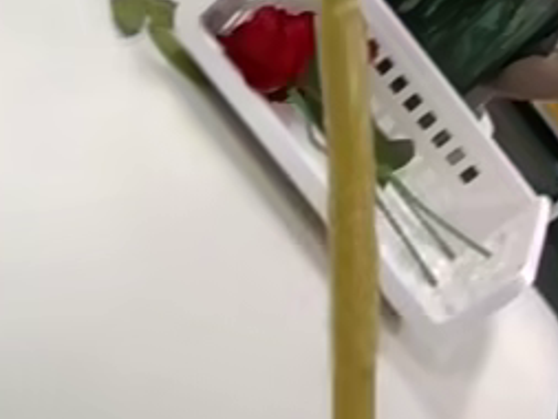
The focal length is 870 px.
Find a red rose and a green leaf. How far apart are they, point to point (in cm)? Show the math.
Red rose: pixel (272, 54), depth ≈ 71.7 cm
Green leaf: pixel (129, 9), depth ≈ 70.8 cm
Offset across the image ≈ 12.2 cm
Depth offset = 71.7 - 70.8 = 0.9 cm
Straight-line distance = √(offset across the image² + depth offset²) = √(12.2² + 0.9²) = 12.2 cm
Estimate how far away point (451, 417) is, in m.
0.73
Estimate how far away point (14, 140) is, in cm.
50.5
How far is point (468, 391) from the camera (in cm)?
78.7
